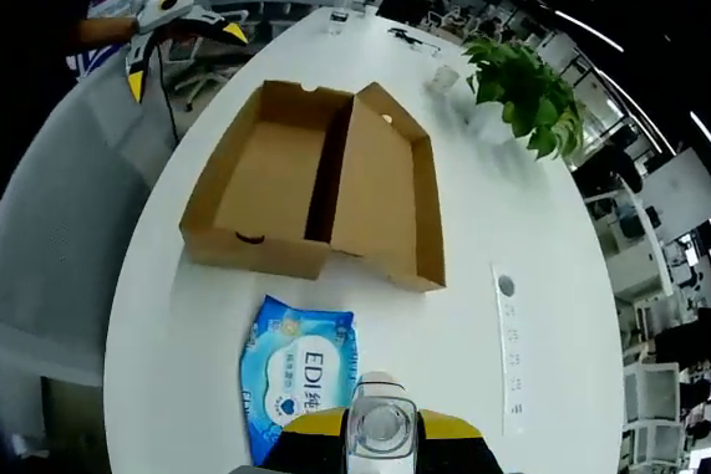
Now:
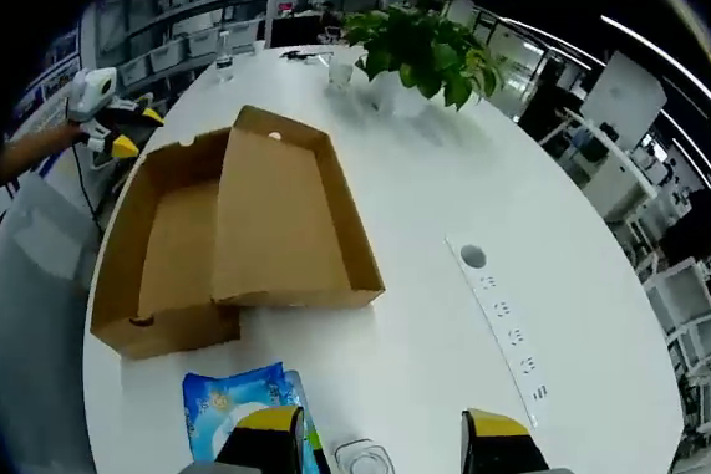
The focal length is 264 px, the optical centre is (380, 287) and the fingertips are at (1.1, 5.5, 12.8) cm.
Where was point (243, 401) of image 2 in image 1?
[310, 333]
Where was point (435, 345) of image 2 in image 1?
[459, 342]
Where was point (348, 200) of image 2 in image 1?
[435, 204]
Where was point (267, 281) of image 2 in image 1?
[365, 248]
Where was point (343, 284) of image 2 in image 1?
[412, 268]
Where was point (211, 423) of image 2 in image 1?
[274, 343]
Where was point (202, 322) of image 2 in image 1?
[301, 259]
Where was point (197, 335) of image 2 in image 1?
[285, 266]
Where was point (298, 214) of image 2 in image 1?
[393, 198]
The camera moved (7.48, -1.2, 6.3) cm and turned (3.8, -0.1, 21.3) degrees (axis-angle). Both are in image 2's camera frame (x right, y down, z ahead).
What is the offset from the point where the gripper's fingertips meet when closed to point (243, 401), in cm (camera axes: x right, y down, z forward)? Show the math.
In image 1: (310, 333)
Lens distortion: too large to triangulate
Estimated depth ≈ 19.2 cm
Right of the camera ≈ -11.9 cm
Down from the camera ≈ 9.9 cm
From the fingertips = (right, down, depth) − fingertips = (-11.9, 9.9, 19.2) − (1.1, 5.5, 12.8) = (-13.0, 4.4, 6.4) cm
Would closing now pinch that exact spot? no
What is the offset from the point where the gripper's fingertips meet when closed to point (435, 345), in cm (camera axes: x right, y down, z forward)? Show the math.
In image 1: (459, 342)
Lens distortion: too large to triangulate
Estimated depth ≈ 28.8 cm
Right of the camera ≈ 6.2 cm
Down from the camera ≈ 6.5 cm
From the fingertips = (right, down, depth) − fingertips = (6.2, 6.5, 28.8) − (1.1, 5.5, 12.8) = (5.1, 1.0, 16.0) cm
Would closing now pinch that exact spot? no
